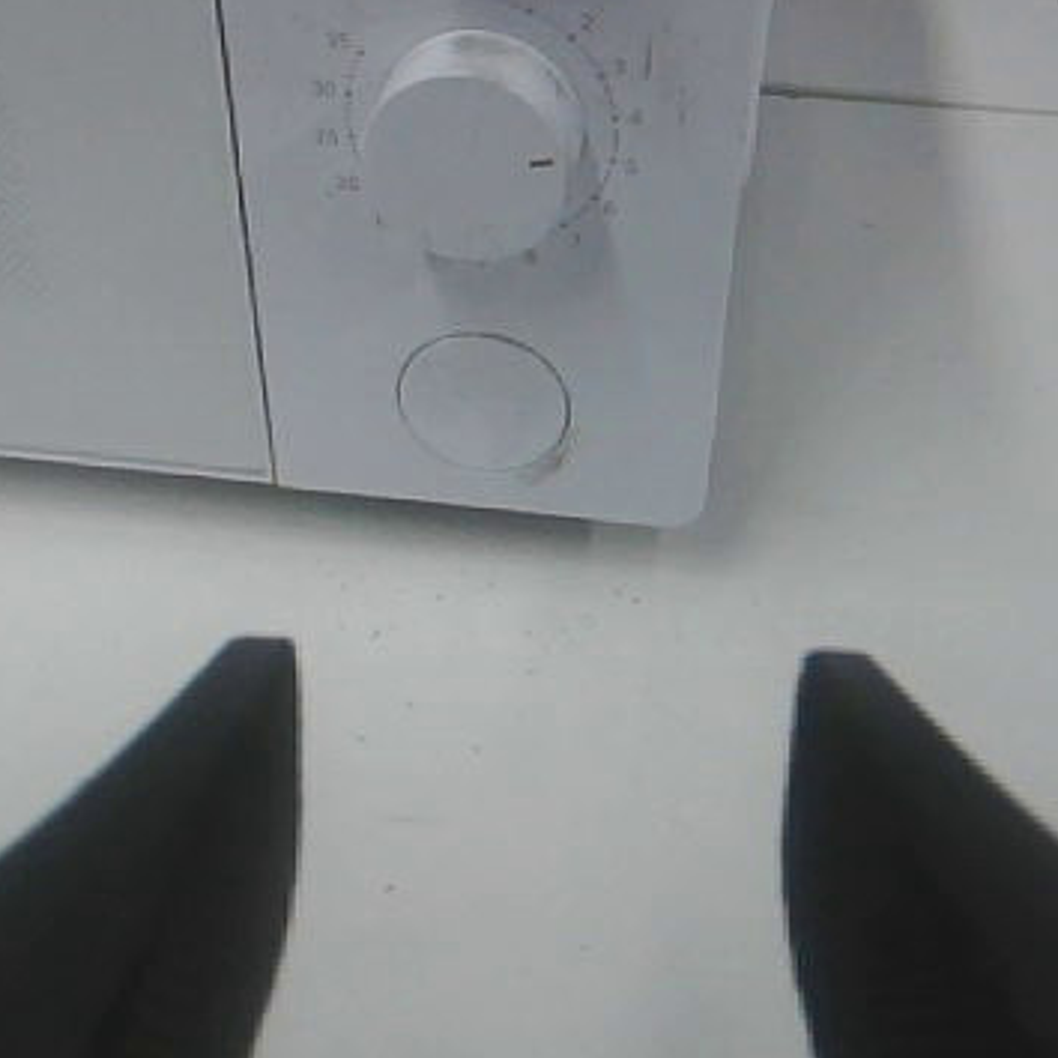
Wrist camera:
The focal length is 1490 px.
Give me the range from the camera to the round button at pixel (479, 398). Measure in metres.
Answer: The round button at pixel (479, 398) sits about 0.296 m away.
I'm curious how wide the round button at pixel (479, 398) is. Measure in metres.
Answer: That'd be about 0.034 m.
